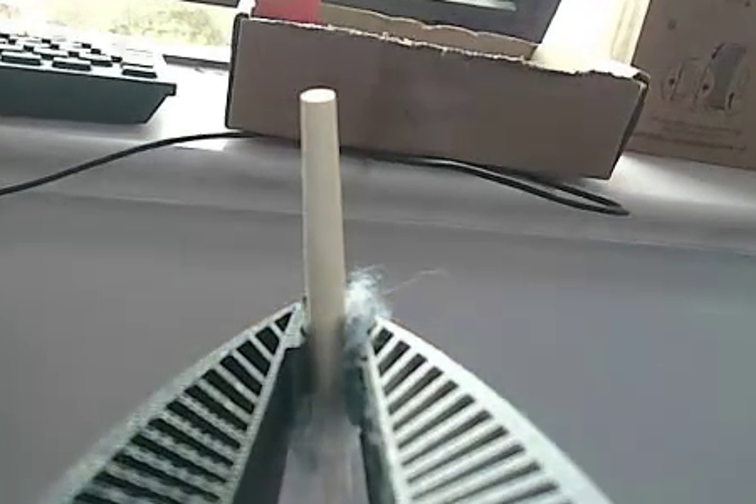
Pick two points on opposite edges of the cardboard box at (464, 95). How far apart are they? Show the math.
Real span ≈ 18.6 cm
Edges: (233, 59), (634, 122)
Apparent span = √((634 − 233)² + (122 − 59)²) = 406 px
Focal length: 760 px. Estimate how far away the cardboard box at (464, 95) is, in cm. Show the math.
Distance = focal length × real span ÷ apparent span = 760 × 18.6 ÷ 406 = 34.8 cm
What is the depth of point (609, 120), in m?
0.349
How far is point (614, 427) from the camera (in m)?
0.464
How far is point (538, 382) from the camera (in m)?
0.440
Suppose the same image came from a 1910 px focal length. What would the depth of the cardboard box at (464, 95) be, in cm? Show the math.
Distance = focal length × real span ÷ apparent span = 1910 × 18.6 ÷ 406 = 87.5 cm
